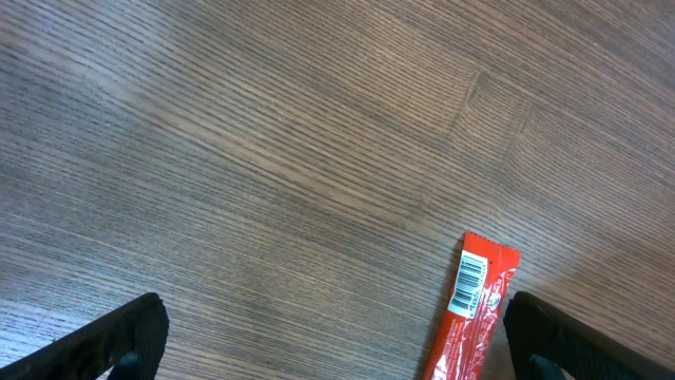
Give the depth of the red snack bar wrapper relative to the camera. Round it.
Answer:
18 cm
